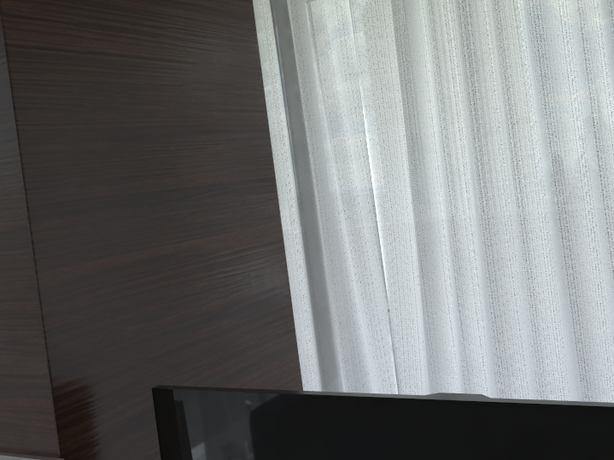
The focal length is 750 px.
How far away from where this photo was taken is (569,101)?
91.5 inches

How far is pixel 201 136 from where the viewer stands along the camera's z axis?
1803 mm

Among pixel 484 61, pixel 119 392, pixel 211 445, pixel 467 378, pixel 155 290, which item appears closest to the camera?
pixel 211 445

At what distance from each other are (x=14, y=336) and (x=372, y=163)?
1.53 meters

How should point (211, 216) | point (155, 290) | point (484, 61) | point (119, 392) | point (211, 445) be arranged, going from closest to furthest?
point (211, 445) → point (119, 392) → point (155, 290) → point (211, 216) → point (484, 61)

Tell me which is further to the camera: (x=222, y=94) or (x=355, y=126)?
(x=355, y=126)

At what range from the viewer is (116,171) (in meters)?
1.57

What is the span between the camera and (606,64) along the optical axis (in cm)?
225

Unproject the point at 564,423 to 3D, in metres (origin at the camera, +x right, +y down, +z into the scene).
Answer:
(0.36, 0.27, 1.07)

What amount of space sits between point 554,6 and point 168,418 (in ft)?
5.58

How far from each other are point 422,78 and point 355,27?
0.32 meters

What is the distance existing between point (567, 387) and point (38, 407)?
5.57 ft

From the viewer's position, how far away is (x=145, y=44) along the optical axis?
5.46ft

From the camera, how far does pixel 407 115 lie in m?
2.52

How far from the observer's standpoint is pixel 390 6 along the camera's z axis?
2.60m

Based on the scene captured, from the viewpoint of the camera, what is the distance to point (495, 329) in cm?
248

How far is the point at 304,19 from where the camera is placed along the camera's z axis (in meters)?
2.75

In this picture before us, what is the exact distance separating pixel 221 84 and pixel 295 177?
0.99m

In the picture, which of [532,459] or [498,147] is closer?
[532,459]

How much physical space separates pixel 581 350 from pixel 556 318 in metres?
0.15

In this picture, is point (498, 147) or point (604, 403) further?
point (498, 147)

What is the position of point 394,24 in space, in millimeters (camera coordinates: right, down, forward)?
(298, -698, 2511)

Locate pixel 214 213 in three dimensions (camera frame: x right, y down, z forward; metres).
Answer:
(-0.22, -0.04, 1.83)
